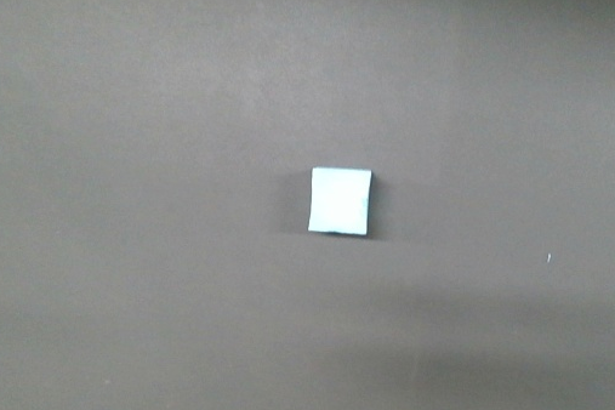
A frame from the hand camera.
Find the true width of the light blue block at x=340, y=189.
About 6.2 centimeters

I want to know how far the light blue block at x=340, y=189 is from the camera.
About 50.8 centimeters

